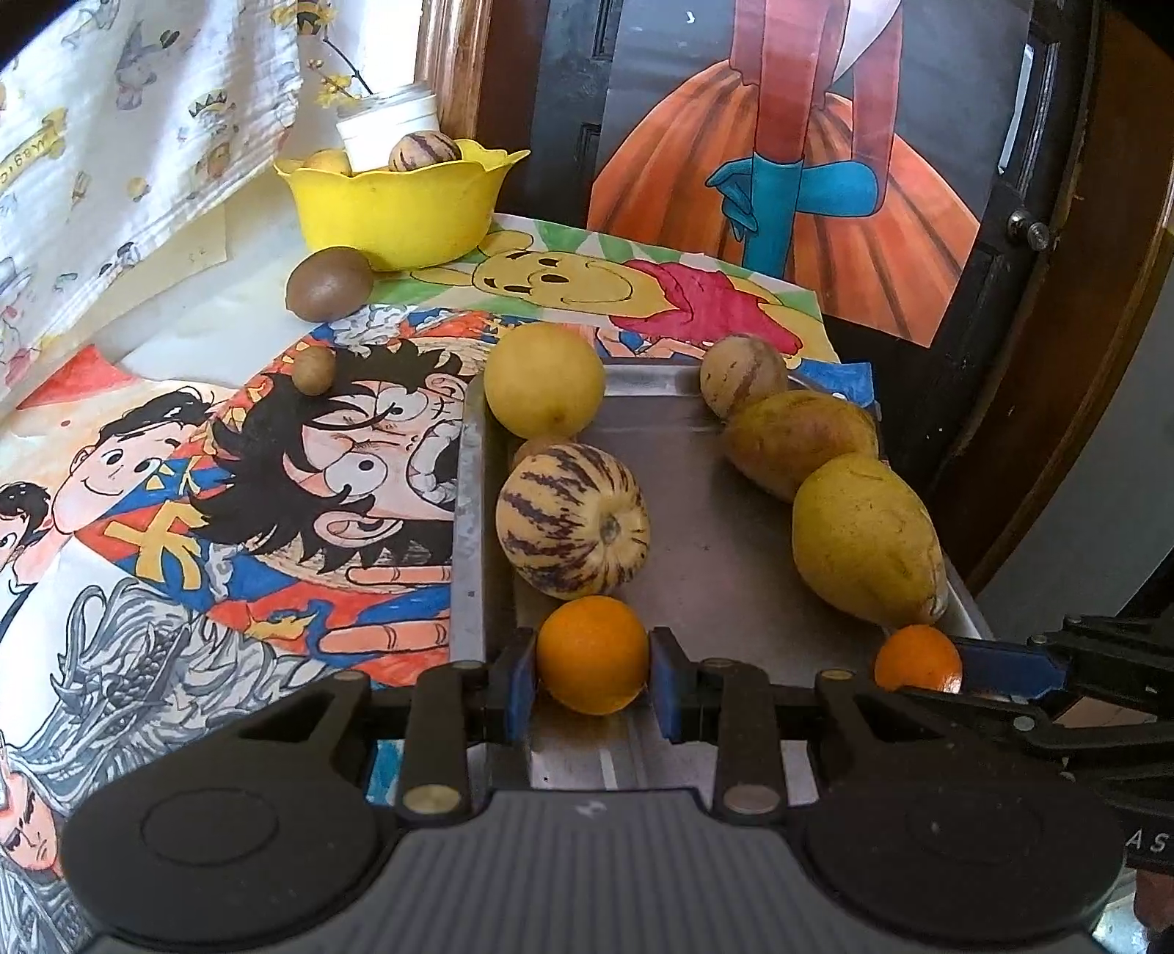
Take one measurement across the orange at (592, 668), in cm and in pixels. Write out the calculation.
Actual size: about 3.2 cm
Edge pixels: (592, 596), (592, 715)
Apparent size = 715 - 596 = 119 px
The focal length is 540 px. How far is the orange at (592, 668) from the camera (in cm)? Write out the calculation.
Distance = focal length * actual size / apparent size = 540 * 3.2 / 119 = 14.5 cm
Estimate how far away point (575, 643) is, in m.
0.14
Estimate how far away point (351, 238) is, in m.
0.35
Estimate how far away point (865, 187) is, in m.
0.61
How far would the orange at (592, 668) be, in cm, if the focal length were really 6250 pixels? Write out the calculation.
Distance = focal length * actual size / apparent size = 6250 * 3.2 / 119 = 168.1 cm
